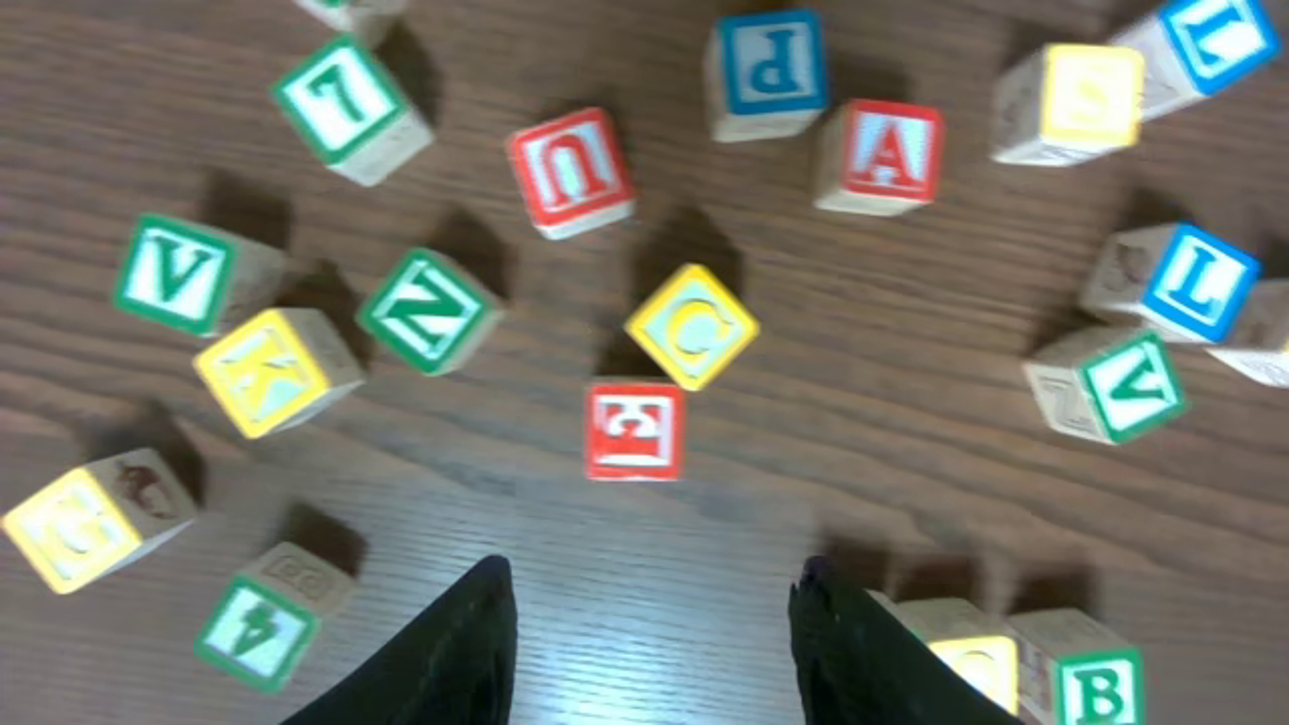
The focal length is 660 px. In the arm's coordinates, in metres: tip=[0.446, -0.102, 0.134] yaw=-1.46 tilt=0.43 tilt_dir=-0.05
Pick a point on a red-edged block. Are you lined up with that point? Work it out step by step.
Red-edged block: pixel (566, 154)
Where the gripper would land: (620, 459)
Offset right in the picture ~ -0.018 m
Offset up in the picture ~ 0.093 m
Picture right, in the arm's axes = (cos(yaw), sin(yaw)) = (cos(-1.46), sin(-1.46)) = (0.111, -0.994)
Picture up, in the arm's axes = (-sin(yaw), cos(yaw)) = (0.994, 0.111)
Move = offset right * picture right + offset up * picture up = -0.018 * (0.111, -0.994) + 0.093 * (0.994, 0.111) = (0.090, 0.028) m
New position = tip + move = (0.446, -0.102) + (0.090, 0.028) = (0.536, -0.074) m
Length of the move = sqrt(0.090**2 + 0.028**2) = 0.094 m
Lined up (within 0.02 m)? 0.094 >= 0.02, so no
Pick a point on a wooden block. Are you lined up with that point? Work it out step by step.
Wooden block: pixel (278, 369)
Where the gripper would land: (620, 459)
Offset right in the picture ~ -0.104 m
Offset up in the picture ~ 0.028 m
Picture right, in the arm's axes = (cos(yaw), sin(yaw)) = (cos(-1.46), sin(-1.46)) = (0.111, -0.994)
Picture up, in the arm's axes = (-sin(yaw), cos(yaw)) = (0.994, 0.111)
Move = offset right * picture right + offset up * picture up = -0.104 * (0.111, -0.994) + 0.028 * (0.994, 0.111) = (0.016, 0.106) m
New position = tip + move = (0.446, -0.102) + (0.016, 0.106) = (0.462, 0.004) m
Length of the move = sqrt(0.016**2 + 0.106**2) = 0.107 m
Lined up (within 0.02 m)? 0.107 >= 0.02, so no
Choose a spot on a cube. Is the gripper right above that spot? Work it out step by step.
Cube: pixel (109, 512)
Where the gripper would land: (620, 459)
Offset right in the picture ~ -0.156 m
Offset up in the picture ~ -0.017 m
Picture right, in the arm's axes = (cos(yaw), sin(yaw)) = (cos(-1.46), sin(-1.46)) = (0.111, -0.994)
Picture up, in the arm's axes = (-sin(yaw), cos(yaw)) = (0.994, 0.111)
Move = offset right * picture right + offset up * picture up = -0.156 * (0.111, -0.994) + (-0.017) * (0.994, 0.111) = (-0.034, 0.153) m
New position = tip + move = (0.446, -0.102) + (-0.034, 0.153) = (0.412, 0.051) m
Length of the move = sqrt((-0.034)**2 + 0.153**2) = 0.157 m
Lined up (within 0.02 m)? 0.157 >= 0.02, so no
